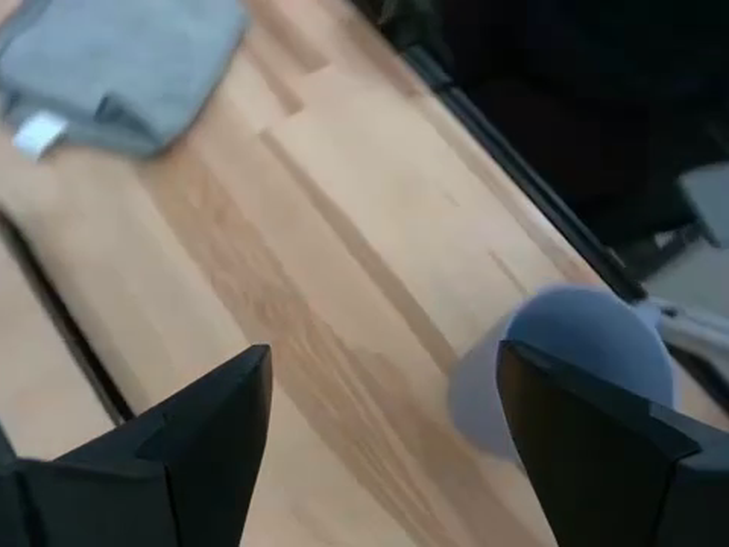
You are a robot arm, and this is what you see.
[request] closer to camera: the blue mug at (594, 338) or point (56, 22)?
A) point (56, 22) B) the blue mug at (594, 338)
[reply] B
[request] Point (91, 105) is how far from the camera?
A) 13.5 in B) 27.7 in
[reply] A
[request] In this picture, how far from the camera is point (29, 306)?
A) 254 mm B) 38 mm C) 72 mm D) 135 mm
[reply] A
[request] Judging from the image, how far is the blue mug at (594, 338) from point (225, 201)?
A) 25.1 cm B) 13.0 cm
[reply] A
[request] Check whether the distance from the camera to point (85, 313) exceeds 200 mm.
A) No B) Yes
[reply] B
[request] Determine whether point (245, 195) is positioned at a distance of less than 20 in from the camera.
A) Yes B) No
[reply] A
